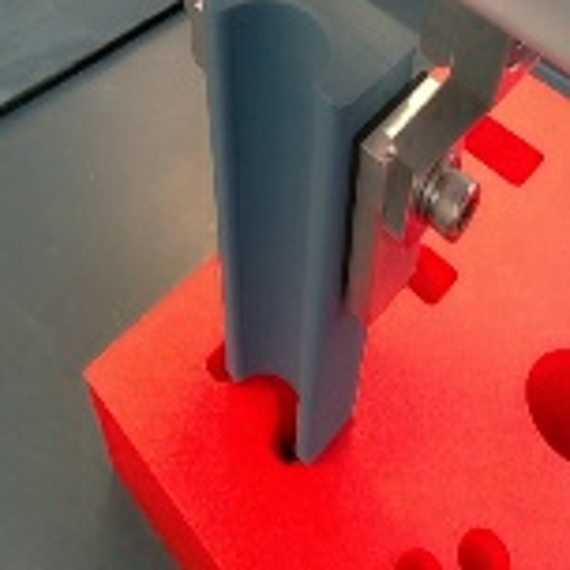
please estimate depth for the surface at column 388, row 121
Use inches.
The surface at column 388, row 121 sits about 4.4 in away.
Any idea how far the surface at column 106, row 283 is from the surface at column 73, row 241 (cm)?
2.8 cm or so.
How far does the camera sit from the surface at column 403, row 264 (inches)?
Its depth is about 5.2 in.
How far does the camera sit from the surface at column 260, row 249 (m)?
That's 0.151 m.
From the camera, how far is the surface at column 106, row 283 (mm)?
Looks like 278 mm.
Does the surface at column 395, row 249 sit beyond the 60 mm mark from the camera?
Yep
